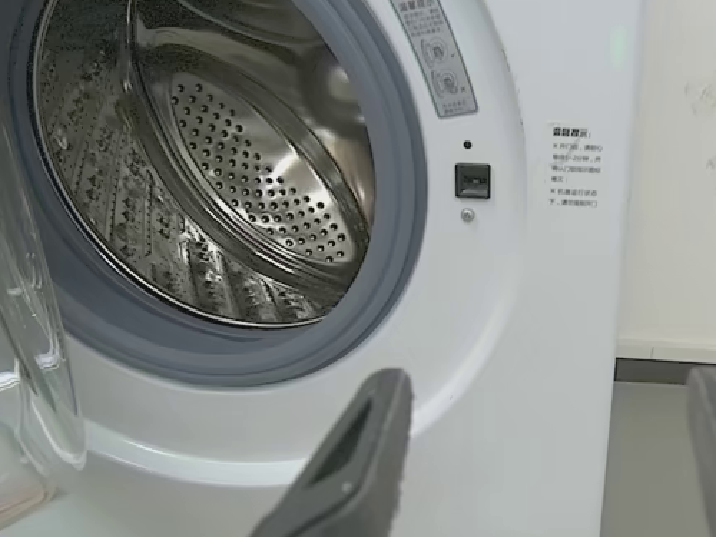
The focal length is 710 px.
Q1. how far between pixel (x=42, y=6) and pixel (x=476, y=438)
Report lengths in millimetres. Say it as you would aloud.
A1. Four hundred thirty-two millimetres

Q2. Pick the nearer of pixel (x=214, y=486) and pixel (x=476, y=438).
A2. Pixel (x=476, y=438)

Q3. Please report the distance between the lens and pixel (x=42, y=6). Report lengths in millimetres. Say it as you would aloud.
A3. Five hundred eighty-two millimetres

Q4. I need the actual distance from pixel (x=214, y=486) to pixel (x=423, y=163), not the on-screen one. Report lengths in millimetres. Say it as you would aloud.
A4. Three hundred fifteen millimetres

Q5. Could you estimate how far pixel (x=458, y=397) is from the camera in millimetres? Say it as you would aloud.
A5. Four hundred ninety-one millimetres

